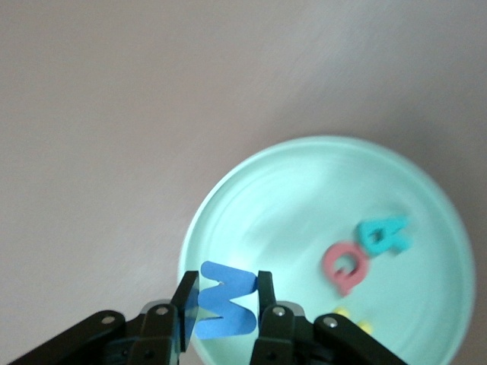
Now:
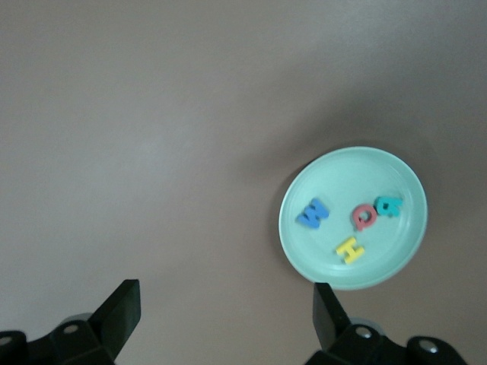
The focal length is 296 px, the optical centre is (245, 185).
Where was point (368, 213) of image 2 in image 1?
[351, 257]
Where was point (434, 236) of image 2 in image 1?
out of view
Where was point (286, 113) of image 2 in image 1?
[157, 131]
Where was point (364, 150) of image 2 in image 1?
[293, 146]
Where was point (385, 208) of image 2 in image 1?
[380, 240]
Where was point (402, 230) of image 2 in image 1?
[429, 274]
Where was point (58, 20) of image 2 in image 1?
out of view
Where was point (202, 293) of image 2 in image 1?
out of view
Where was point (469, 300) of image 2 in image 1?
out of view
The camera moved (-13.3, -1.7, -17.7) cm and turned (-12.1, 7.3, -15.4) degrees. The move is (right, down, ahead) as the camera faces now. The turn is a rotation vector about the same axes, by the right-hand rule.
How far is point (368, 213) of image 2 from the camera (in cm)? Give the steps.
In image 1: (351, 257)
Lens distortion: small
With the camera's turn undone = (351, 257) rotated by (12.1, -7.3, 15.4) degrees = (294, 211)
Shift in x = 294 - 368 = -74 px
Pixels from centre = 294 - 245 = 49 px
Depth = (focal length * move right - pixels from centre * move ahead) / shift = (296 * (-13.3) - 49 * (-17.7)) / (-74) = (-3936.8 - (-867.3)) / (-74) = -3069.5 / (-74) = 41.5 cm
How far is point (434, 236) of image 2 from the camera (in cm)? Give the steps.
In image 1: out of view, so can't triangulate
Depth by eye ≈ 43.1 cm
